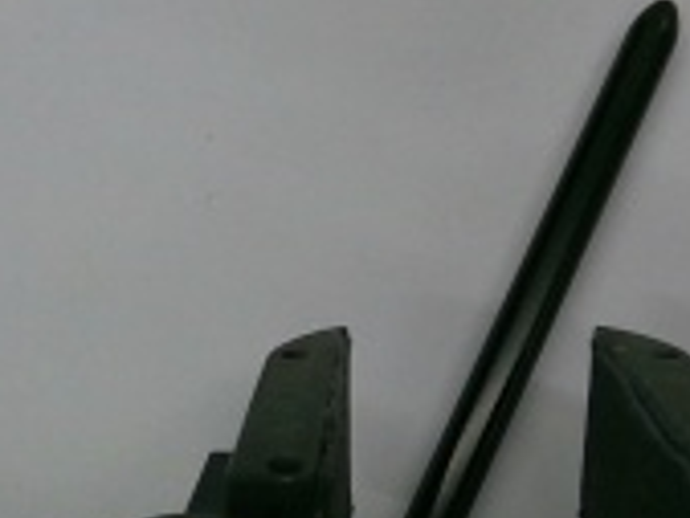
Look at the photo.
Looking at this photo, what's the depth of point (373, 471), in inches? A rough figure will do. 4
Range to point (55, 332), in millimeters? 125
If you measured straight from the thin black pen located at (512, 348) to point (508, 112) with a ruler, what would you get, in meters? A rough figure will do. 0.04
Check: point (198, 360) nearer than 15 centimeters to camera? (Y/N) Y
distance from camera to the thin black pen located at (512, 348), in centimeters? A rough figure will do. 12
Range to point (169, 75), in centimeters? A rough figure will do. 14
